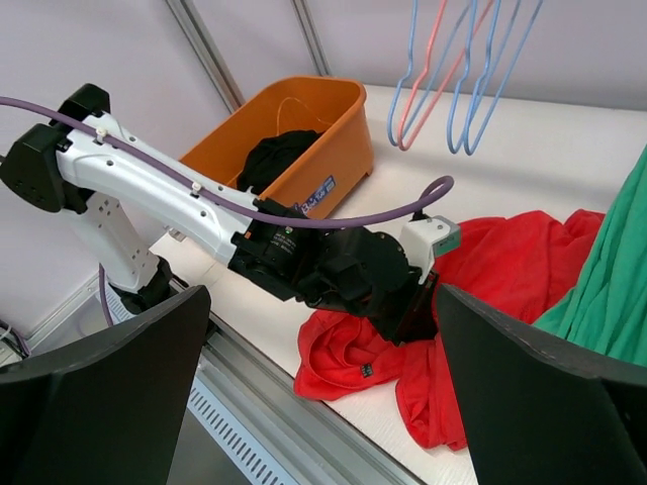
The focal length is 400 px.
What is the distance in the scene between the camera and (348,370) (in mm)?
511

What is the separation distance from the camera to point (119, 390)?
87mm

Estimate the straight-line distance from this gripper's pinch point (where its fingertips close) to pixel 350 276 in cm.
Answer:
22.8

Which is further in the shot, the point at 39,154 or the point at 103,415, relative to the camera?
the point at 39,154

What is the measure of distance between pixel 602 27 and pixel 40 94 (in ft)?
3.199

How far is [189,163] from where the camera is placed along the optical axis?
0.771 metres

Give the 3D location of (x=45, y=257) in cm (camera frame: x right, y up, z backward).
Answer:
(-57.9, -2.0, -81.1)

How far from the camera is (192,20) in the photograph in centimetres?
74.7

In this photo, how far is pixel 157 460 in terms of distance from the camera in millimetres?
105

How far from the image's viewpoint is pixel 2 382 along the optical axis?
6.1cm

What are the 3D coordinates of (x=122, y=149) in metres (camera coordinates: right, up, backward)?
(-0.190, 0.093, -0.368)

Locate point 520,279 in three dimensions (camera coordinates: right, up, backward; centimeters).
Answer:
(25.4, -4.1, -51.0)

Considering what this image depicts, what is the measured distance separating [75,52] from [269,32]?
0.463 meters

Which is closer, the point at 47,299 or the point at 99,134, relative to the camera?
the point at 99,134

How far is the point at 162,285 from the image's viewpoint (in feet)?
2.079

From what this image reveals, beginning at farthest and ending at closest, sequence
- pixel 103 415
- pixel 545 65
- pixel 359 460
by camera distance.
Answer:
pixel 545 65 → pixel 359 460 → pixel 103 415

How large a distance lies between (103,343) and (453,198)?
0.668 metres

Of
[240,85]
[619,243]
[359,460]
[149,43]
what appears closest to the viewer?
[619,243]

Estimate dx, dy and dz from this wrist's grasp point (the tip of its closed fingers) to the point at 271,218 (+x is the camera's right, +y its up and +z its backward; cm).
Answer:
(-4.9, 4.5, -22.7)

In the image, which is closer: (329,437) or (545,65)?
(329,437)

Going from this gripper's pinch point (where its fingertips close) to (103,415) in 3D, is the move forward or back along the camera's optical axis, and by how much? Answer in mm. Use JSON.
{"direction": "back", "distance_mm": 69}

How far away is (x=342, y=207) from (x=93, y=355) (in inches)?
27.61

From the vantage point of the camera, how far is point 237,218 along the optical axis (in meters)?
0.381

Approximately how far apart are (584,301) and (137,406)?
1.440 ft

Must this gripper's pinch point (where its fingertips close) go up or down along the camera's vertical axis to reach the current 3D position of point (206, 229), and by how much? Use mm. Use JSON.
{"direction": "up", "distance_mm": 35}

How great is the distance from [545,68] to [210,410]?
2.775 ft

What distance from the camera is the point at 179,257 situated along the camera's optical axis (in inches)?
33.11
